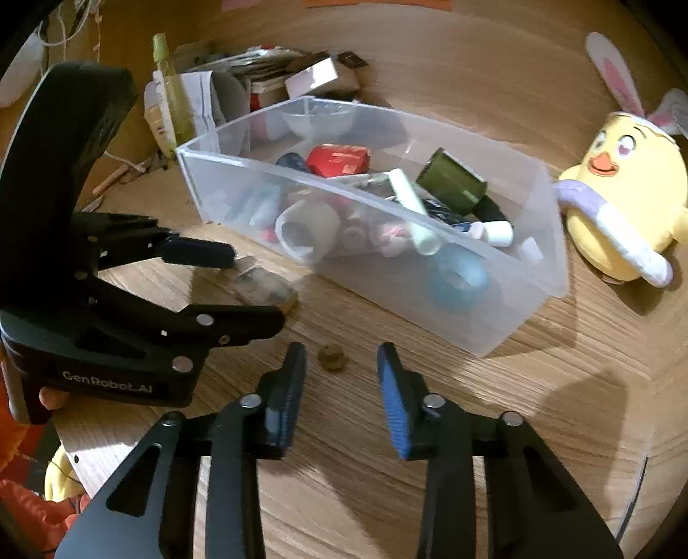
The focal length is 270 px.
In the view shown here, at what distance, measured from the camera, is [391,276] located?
134 millimetres

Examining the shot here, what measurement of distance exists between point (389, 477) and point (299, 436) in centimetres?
4.8

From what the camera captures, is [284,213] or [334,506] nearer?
[334,506]

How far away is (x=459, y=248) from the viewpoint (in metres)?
0.10

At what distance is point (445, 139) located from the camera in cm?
19.7

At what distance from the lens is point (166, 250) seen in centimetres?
14.0

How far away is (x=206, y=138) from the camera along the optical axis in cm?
17.2

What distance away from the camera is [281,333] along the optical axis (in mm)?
151

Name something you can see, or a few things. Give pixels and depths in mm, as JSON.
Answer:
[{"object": "yellow-green bottle", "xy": [172, 95], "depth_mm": 236}, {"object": "bin", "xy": [495, 318], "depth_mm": 110}]

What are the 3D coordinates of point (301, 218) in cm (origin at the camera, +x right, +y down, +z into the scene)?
(-2.1, -3.7, 14.3)

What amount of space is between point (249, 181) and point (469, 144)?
183 millimetres

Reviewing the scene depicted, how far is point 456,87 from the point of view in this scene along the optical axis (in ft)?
0.78

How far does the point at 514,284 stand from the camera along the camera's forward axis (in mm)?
89

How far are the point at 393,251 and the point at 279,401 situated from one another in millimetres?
81

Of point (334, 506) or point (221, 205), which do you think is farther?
point (221, 205)

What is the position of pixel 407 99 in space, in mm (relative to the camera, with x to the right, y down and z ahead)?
(91, -248, 281)

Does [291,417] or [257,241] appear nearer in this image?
[291,417]

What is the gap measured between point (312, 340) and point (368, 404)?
48 mm
